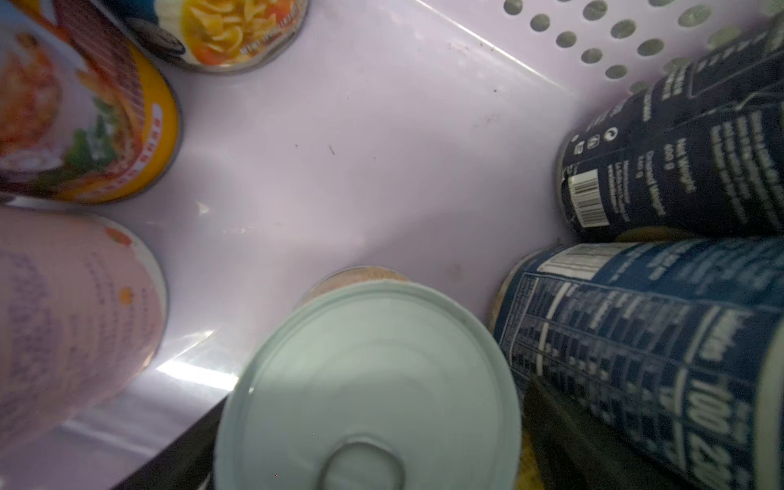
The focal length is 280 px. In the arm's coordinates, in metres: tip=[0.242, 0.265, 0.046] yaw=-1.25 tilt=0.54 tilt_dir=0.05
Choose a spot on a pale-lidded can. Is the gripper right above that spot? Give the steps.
Pale-lidded can: pixel (369, 373)
Spot straight below the gripper: (395, 395)
Error right in the picture ≈ -0.010 m
Error up in the picture ≈ 0.017 m
Picture right, in the arm's axes = (cos(yaw), sin(yaw)) = (cos(-1.25), sin(-1.25)) = (0.315, -0.949)
Picture up, in the arm's axes = (-sin(yaw), cos(yaw)) = (0.949, 0.315)
Move = error right × picture right + error up × picture up = -0.010 × (0.315, -0.949) + 0.017 × (0.949, 0.315) = (0.013, 0.015) m
New position = tip + move = (0.242, 0.265) + (0.013, 0.015) = (0.255, 0.280) m
Length of the move = √(0.013² + 0.015²) = 0.01985 m
Lined up (within 0.02 m)? 0.01985 < 0.02, so yes
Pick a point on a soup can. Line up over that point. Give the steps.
Soup can: pixel (237, 34)
Spot straight below the gripper: (395, 395)
Error right in the picture ≈ -0.061 m
Error up in the picture ≈ 0.124 m
Picture right, in the arm's axes = (cos(yaw), sin(yaw)) = (cos(-1.25), sin(-1.25)) = (0.315, -0.949)
Picture up, in the arm's axes = (-sin(yaw), cos(yaw)) = (0.949, 0.315)
Move = error right × picture right + error up × picture up = -0.061 × (0.315, -0.949) + 0.124 × (0.949, 0.315) = (0.098, 0.097) m
New position = tip + move = (0.242, 0.265) + (0.098, 0.097) = (0.340, 0.362) m
Length of the move = √(0.098² + 0.097²) = 0.138 m
Lined up before moving (within 0.02 m)? 0.138 ≥ 0.02, so no
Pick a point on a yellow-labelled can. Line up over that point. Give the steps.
Yellow-labelled can: pixel (85, 106)
Spot straight below the gripper: (395, 395)
Error right in the picture ≈ -0.094 m
Error up in the picture ≈ 0.085 m
Picture right, in the arm's axes = (cos(yaw), sin(yaw)) = (cos(-1.25), sin(-1.25)) = (0.315, -0.949)
Picture up, in the arm's axes = (-sin(yaw), cos(yaw)) = (0.949, 0.315)
Move = error right × picture right + error up × picture up = -0.094 × (0.315, -0.949) + 0.085 × (0.949, 0.315) = (0.051, 0.116) m
New position = tip + move = (0.242, 0.265) + (0.051, 0.116) = (0.293, 0.381) m
Length of the move = √(0.051² + 0.116²) = 0.127 m
Lined up before moving (within 0.02 m)? 0.127 ≥ 0.02, so no
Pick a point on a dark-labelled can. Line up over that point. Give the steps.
Dark-labelled can: pixel (678, 160)
Spot straight below the gripper: (395, 395)
Error right in the picture ≈ 0.087 m
Error up in the picture ≈ 0.073 m
Picture right, in the arm's axes = (cos(yaw), sin(yaw)) = (cos(-1.25), sin(-1.25)) = (0.315, -0.949)
Picture up, in the arm's axes = (-sin(yaw), cos(yaw)) = (0.949, 0.315)
Move = error right × picture right + error up × picture up = 0.087 × (0.315, -0.949) + 0.073 × (0.949, 0.315) = (0.097, -0.060) m
New position = tip + move = (0.242, 0.265) + (0.097, -0.060) = (0.339, 0.205) m
Length of the move = √(0.097² + (-0.060)²) = 0.114 m
Lined up before moving (within 0.02 m)? 0.114 ≥ 0.02, so no
